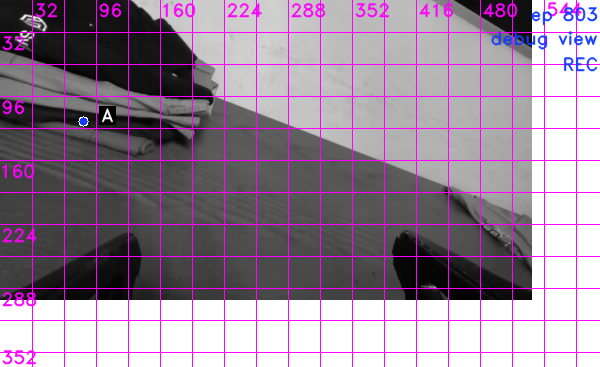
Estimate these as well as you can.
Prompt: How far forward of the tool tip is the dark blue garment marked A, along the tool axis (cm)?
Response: 23.1 cm

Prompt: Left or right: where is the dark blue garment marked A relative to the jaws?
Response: Left

